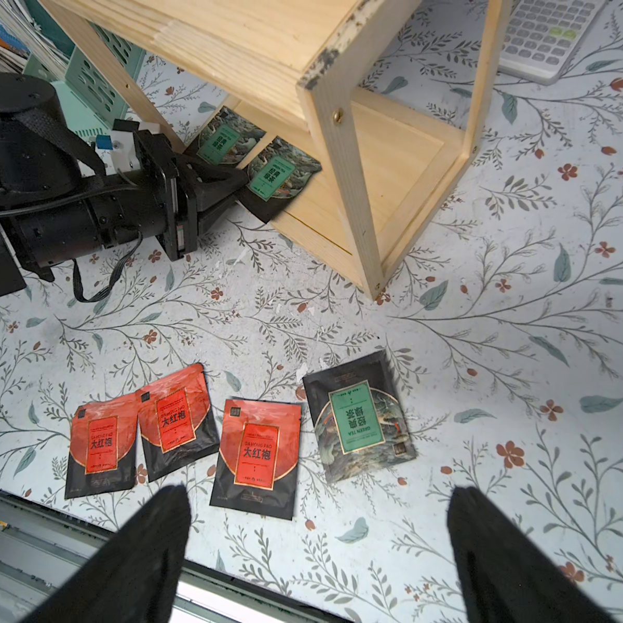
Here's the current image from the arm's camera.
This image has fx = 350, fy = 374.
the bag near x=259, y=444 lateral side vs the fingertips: left
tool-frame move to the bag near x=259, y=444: 60 mm left, 165 mm down, 173 mm forward
